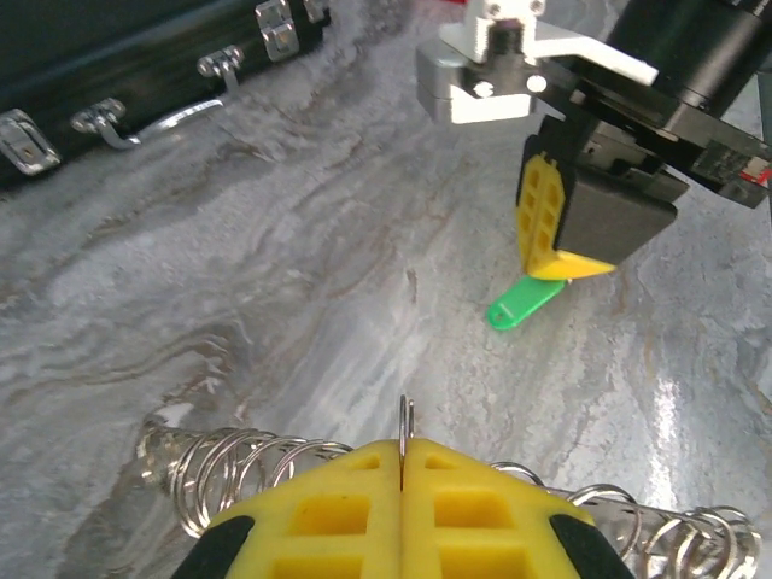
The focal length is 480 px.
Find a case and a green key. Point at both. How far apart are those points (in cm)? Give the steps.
Case: at (121, 60), depth ≈ 31.5 cm
Green key: at (525, 302), depth ≈ 24.8 cm
Difference in the image plane ≈ 29.9 cm
Depth difference = 31.5 − 24.8 = 6.7 cm
Distance = √(difference in the image plane² + depth difference²) = √(29.9² + 6.7²) = 30.6 cm
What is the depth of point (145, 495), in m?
0.224
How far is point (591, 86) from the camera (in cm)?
18.6
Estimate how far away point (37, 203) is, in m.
0.331
